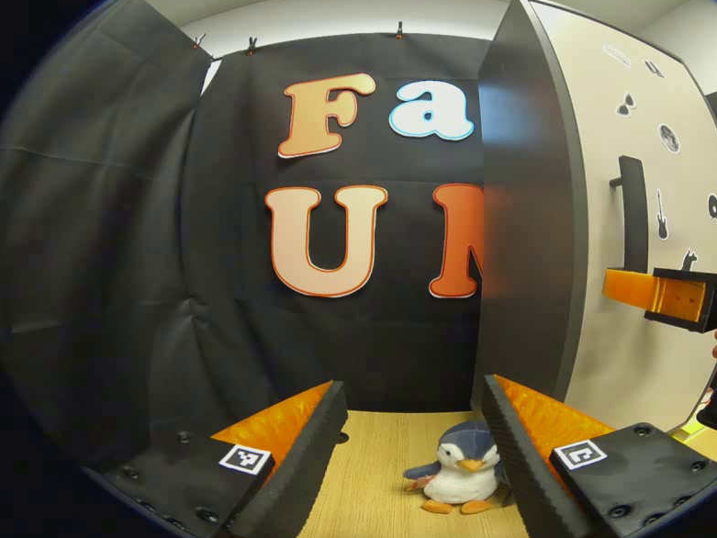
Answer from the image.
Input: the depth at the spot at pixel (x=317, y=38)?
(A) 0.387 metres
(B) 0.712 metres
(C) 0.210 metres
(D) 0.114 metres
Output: (B)
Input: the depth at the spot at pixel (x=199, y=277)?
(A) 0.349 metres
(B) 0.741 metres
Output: (B)
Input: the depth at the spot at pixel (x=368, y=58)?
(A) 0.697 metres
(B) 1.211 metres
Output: (A)
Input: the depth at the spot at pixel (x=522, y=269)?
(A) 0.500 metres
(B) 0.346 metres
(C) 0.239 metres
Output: (B)
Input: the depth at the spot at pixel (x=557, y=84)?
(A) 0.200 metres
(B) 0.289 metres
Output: (A)
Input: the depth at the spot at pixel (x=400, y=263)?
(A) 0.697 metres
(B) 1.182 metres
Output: (A)
